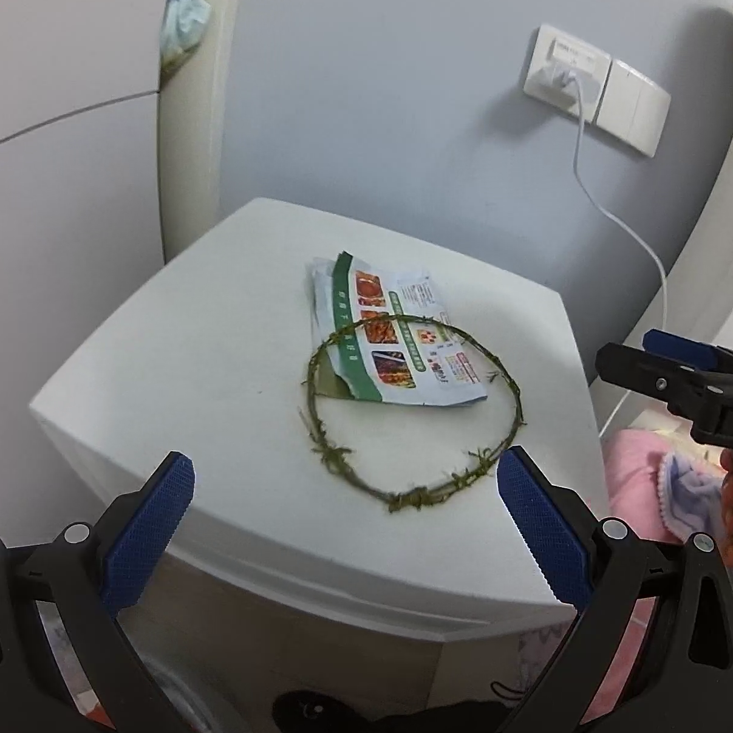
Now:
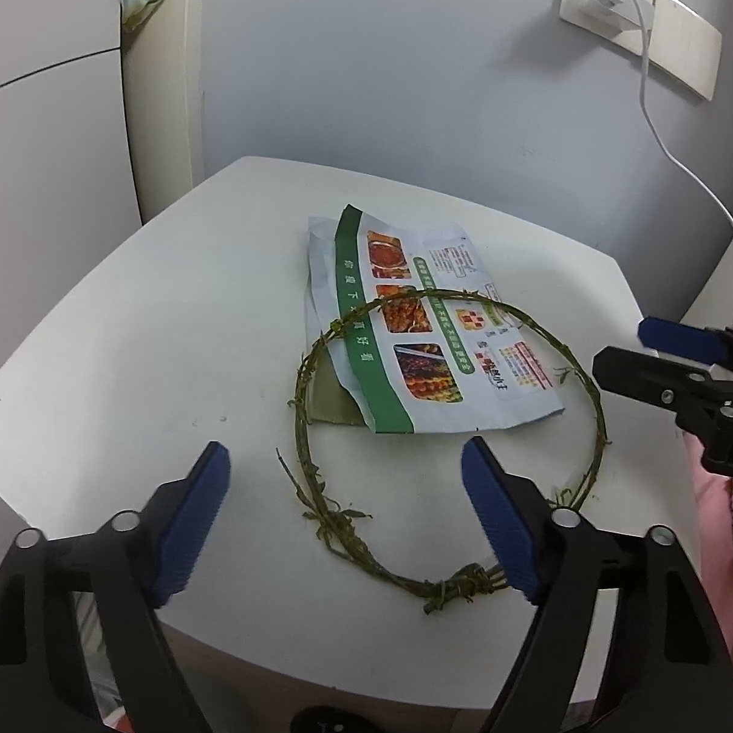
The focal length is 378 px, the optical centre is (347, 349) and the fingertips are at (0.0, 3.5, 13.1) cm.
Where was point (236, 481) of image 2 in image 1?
[267, 429]
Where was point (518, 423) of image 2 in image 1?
[453, 403]
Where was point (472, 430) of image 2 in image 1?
[420, 404]
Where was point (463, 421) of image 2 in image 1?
[415, 399]
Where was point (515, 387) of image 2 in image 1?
[453, 381]
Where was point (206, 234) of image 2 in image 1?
[235, 264]
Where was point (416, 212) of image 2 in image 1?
[394, 256]
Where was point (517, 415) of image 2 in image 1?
[453, 398]
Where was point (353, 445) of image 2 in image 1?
[343, 409]
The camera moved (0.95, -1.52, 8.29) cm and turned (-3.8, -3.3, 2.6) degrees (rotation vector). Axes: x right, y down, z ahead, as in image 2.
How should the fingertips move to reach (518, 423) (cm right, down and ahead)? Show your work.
In image 1: (453, 403)
Lens distortion: too large to triangulate
Depth ≈ 14.3 cm
Right of the camera ≈ 7.1 cm
Down from the camera ≈ 3.1 cm
From the fingertips = (right, down, depth) - fingertips = (7.1, 3.1, 14.3) - (0.0, 3.5, 13.1) = (7.1, -0.4, 1.2) cm
If I closed now, would that point be between the fingertips? no
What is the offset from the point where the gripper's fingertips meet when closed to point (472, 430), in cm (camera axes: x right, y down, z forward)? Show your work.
In image 1: (420, 404)
Lens distortion: small
With the camera's turn undone = (420, 404) rotated by (3.8, 3.3, -2.6) degrees = (444, 375)
Disparity in y = 375 - 430 = -55 px
Pixels from centre = 375 - 349 = 26 px
Depth = (focal length * move down - pixels from centre * move ahead) / disparity = (378 * (-1.52) - 26 * 8.29) / (-55) = (-574.56 - 215.54) / (-55) = -790.1 / (-55) = 14.4 cm
Right of the camera ≈ 5.1 cm
Down from the camera ≈ 3.2 cm
From the fingertips = (right, down, depth) - fingertips = (5.1, 3.2, 14.4) - (0.0, 3.5, 13.1) = (5.1, -0.3, 1.3) cm
If I closed now, would that point be between the fingertips? no
